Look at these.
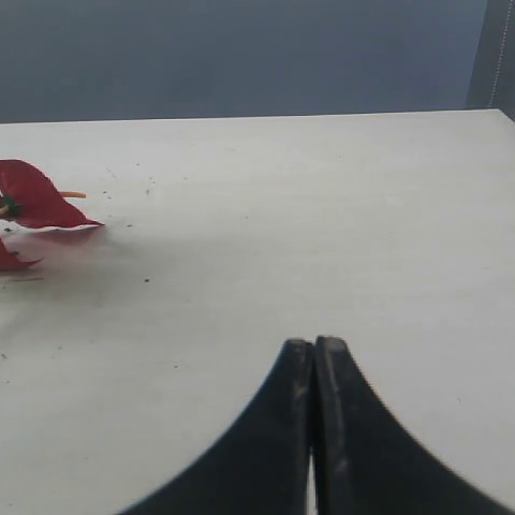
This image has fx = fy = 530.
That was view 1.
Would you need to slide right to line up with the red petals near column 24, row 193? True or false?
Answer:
false
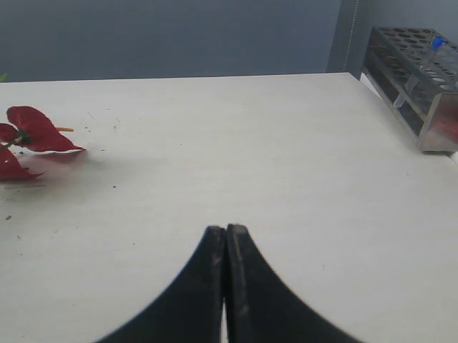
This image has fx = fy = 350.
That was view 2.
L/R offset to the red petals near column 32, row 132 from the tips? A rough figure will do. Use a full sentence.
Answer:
The lateral shift required before the jaws line up with the red petals near column 32, row 132 is 0.22 m left.
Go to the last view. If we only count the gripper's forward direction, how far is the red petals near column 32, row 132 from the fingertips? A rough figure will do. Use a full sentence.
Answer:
Ignoring sideways offset, the red petals near column 32, row 132 are ahead of the fingertips along the gripper's pointing direction by 0.29 m.
